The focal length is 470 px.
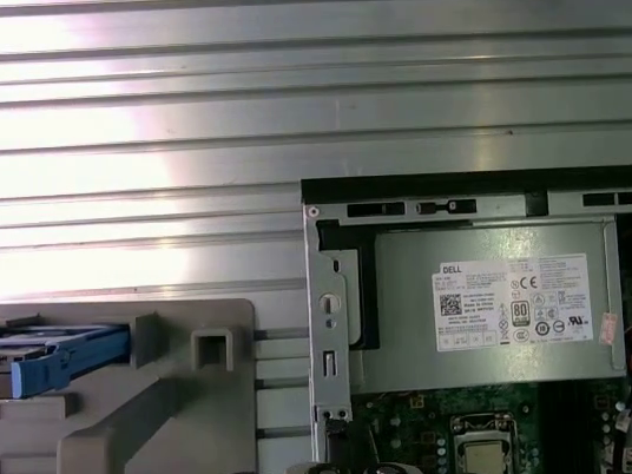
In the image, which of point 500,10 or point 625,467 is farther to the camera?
point 500,10

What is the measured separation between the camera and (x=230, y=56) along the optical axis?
394 millimetres

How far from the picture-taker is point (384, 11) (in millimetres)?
398

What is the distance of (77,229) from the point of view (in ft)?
1.252

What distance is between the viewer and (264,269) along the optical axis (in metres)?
0.381

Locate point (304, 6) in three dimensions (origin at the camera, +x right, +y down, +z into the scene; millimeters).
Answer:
(-9, -193, 397)

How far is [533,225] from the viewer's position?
224 millimetres

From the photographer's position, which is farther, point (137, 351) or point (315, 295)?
point (137, 351)

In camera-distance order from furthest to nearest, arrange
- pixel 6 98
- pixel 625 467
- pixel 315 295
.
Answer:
pixel 6 98
pixel 625 467
pixel 315 295

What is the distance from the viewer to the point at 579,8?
400 millimetres

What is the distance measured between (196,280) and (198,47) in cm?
19.3

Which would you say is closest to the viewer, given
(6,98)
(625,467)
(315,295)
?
(315,295)

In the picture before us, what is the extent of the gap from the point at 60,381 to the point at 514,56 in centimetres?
41.0

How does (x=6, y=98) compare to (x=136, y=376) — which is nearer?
(x=136, y=376)

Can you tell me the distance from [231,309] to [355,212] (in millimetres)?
194

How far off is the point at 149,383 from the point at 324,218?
238mm

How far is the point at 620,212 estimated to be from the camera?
21.9 cm

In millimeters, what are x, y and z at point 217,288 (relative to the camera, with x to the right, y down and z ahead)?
(-80, 42, 379)

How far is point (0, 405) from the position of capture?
13.88 inches

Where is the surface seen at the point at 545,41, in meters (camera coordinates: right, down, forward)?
(0.195, -0.166, 0.398)

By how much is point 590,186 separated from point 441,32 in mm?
235

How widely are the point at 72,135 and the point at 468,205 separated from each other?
12.94 inches

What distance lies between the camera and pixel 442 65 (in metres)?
0.396
